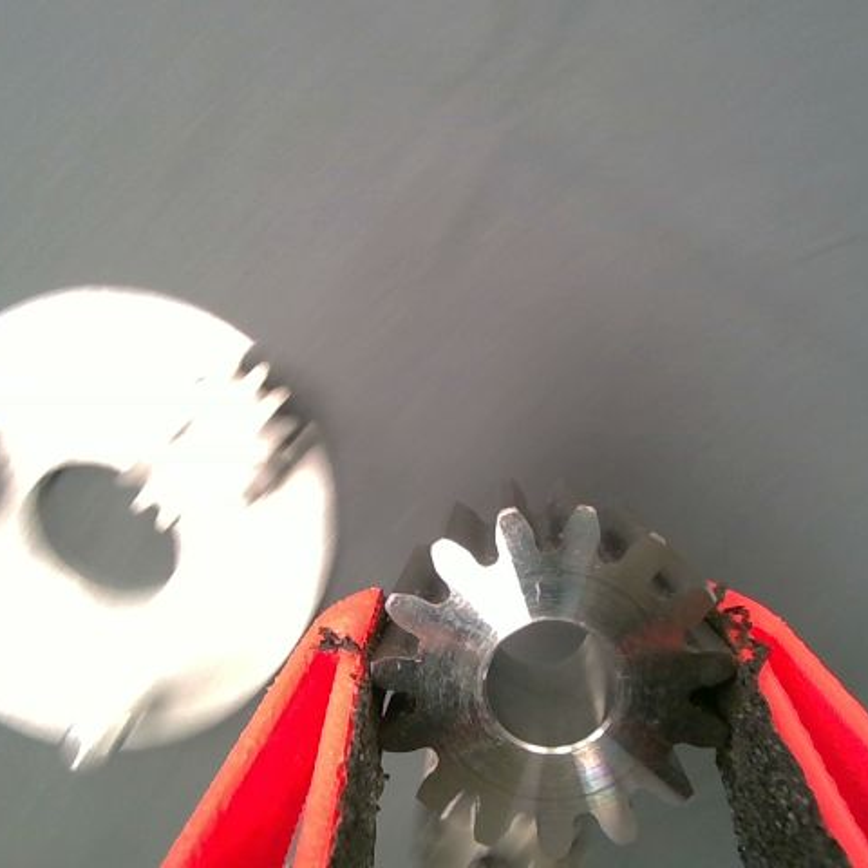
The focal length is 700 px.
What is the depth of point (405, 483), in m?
0.21
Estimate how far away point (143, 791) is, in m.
0.23
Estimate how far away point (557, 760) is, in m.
0.08
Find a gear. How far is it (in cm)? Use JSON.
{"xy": [548, 677], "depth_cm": 8.9}
